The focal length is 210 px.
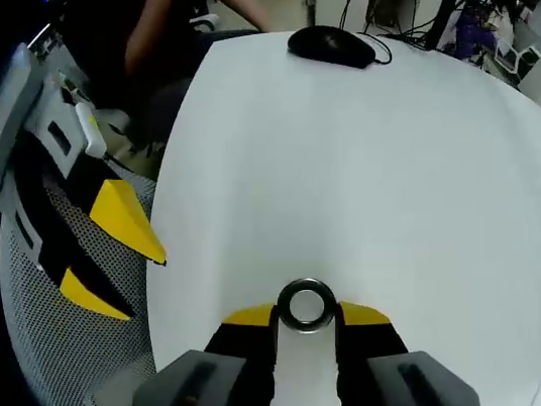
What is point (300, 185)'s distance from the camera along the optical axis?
174mm

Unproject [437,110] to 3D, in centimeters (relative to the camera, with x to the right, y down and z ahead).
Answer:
(19.6, -11.6, 18.0)

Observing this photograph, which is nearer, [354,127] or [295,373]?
[295,373]

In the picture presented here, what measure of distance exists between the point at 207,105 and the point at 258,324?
0.227 m

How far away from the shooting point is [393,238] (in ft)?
0.486

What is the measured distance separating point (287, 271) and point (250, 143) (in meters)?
0.118

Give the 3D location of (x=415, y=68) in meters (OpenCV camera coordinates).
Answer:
(0.198, -0.200, 0.206)

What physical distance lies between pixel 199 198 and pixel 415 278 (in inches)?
7.79

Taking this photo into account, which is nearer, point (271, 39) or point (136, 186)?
point (136, 186)

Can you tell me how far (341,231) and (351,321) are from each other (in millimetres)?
87

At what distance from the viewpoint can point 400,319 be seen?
0.127 meters

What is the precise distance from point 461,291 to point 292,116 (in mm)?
236

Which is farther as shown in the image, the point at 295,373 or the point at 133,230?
the point at 295,373

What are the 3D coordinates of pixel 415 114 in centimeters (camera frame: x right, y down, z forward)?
(15.7, -10.1, 18.1)

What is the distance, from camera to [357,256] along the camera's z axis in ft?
0.490

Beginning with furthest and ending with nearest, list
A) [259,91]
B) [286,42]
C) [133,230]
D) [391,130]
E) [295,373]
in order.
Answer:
[286,42] > [259,91] > [391,130] > [295,373] > [133,230]

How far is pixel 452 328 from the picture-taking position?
0.111 meters

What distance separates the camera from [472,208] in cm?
14.0

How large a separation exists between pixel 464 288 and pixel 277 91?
0.278 meters

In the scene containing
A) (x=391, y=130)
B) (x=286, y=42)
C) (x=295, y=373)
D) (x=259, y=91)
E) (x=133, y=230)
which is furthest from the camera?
(x=286, y=42)

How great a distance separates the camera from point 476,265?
12.4 cm

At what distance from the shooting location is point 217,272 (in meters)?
0.162

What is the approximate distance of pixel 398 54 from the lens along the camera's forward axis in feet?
0.718
